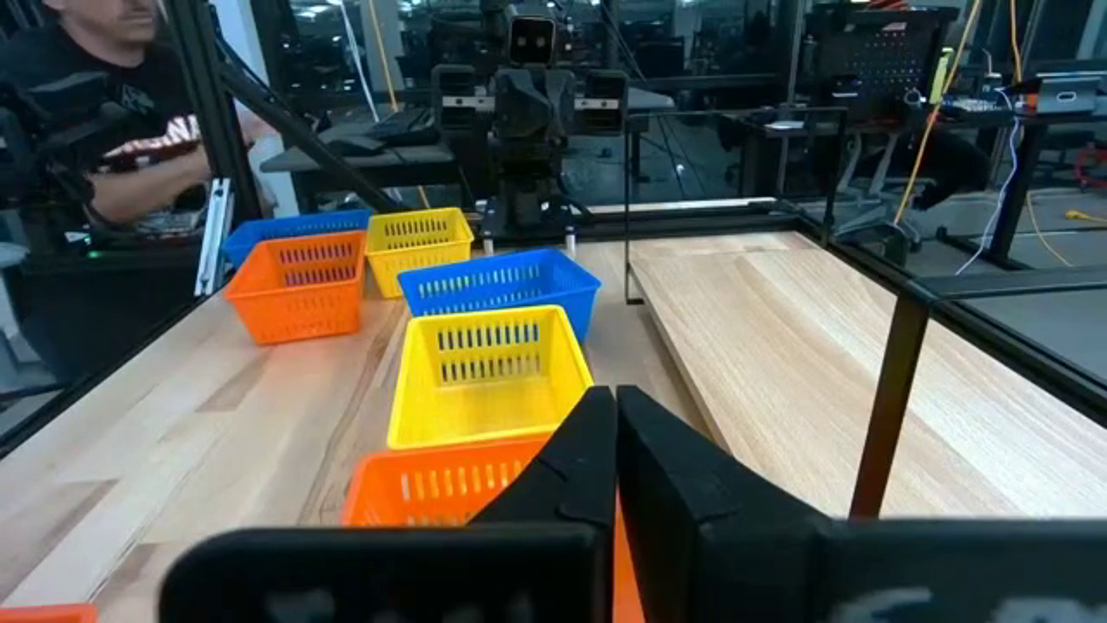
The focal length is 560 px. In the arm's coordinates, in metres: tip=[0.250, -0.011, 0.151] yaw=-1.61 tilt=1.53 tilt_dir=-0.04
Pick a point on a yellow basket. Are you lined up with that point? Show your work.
Yellow basket: at (493, 369)
Where the gripper would land if lowered straight down: below the image
Gap right in the image ~ -0.065 m
Gap up in the image ~ 0.285 m
Image right, in the arm's axes = (cos(yaw), sin(yaw)) = (cos(-1.61), sin(-1.61)) = (-0.039, -0.999)
Image up, in the arm's axes = (-sin(yaw), cos(yaw)) = (0.999, -0.039)
Move = gap right * image right + gap up * image up = -0.065 * (-0.039, -0.999) + 0.285 * (0.999, -0.039) = (0.287, 0.054) m
Goal = tip + move = (0.250, -0.011) + (0.287, 0.054) = (0.537, 0.043) m
Distance to move = sqrt(0.287**2 + 0.054**2) = 0.292 m
Lined up (within 0.02 m)? 0.292 >= 0.02, so no
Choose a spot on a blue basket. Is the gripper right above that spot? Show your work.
Blue basket: at (531, 277)
Where the gripper would land if lowered straight down: below the image
Gap right in the image ~ -0.040 m
Gap up in the image ~ 0.392 m
Image right, in the arm's axes = (cos(yaw), sin(yaw)) = (cos(-1.61), sin(-1.61)) = (-0.039, -0.999)
Image up, in the arm's axes = (-sin(yaw), cos(yaw)) = (0.999, -0.039)
Move = gap right * image right + gap up * image up = -0.040 * (-0.039, -0.999) + 0.392 * (0.999, -0.039) = (0.393, 0.025) m
Goal = tip + move = (0.250, -0.011) + (0.393, 0.025) = (0.643, 0.014) m
Distance to move = sqrt(0.393**2 + 0.025**2) = 0.394 m
Lined up (within 0.02 m)? 0.394 >= 0.02, so no
